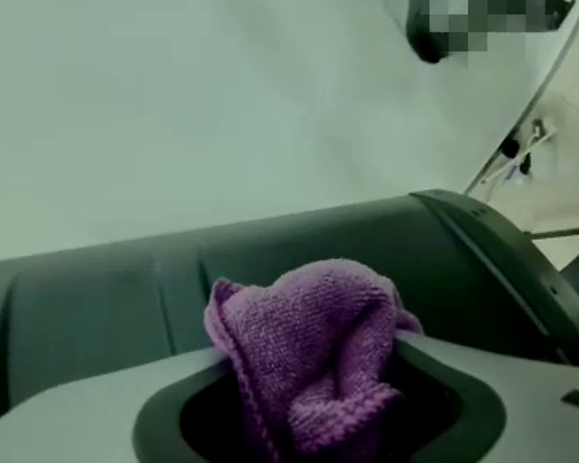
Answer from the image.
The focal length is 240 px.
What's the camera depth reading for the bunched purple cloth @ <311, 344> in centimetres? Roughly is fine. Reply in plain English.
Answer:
Looking through the camera, the bunched purple cloth @ <311, 344> is about 9 centimeters away.
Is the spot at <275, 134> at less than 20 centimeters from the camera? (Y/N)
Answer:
N.
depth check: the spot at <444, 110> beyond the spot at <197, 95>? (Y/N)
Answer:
Y.
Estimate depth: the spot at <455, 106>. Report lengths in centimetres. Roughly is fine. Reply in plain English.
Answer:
The distance from the camera to the spot at <455, 106> comes out to 52 centimeters.
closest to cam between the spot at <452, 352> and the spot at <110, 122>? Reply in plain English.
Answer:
When the spot at <452, 352> and the spot at <110, 122> are compared by distance to the camera, the closer is the spot at <452, 352>.
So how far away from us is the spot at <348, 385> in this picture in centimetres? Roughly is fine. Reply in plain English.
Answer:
The distance from the camera to the spot at <348, 385> is 8 centimeters.
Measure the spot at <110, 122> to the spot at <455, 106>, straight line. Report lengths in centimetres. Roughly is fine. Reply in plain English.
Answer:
The estimated distance from the spot at <455, 106> to the spot at <110, 122> is 76 centimeters.
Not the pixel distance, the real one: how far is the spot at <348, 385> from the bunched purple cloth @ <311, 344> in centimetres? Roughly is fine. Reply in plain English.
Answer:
In the real scene, the spot at <348, 385> and the bunched purple cloth @ <311, 344> are separated by 2 centimeters, point to point.
